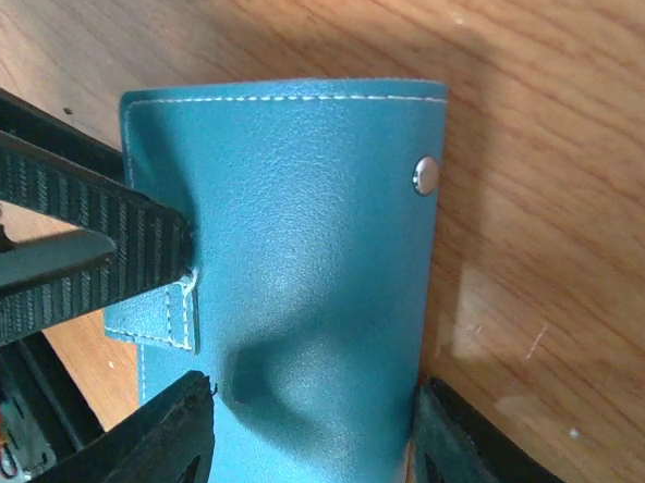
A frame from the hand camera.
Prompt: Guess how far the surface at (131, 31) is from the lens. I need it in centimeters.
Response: ~13 cm.

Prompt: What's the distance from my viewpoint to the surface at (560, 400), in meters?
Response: ~0.08 m.

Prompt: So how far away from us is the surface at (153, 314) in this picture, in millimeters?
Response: ~109 mm.

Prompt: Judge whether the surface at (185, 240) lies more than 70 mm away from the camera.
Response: Yes.

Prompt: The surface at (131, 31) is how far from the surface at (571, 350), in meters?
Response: ~0.15 m.

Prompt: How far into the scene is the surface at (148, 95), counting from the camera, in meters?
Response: ~0.09 m.

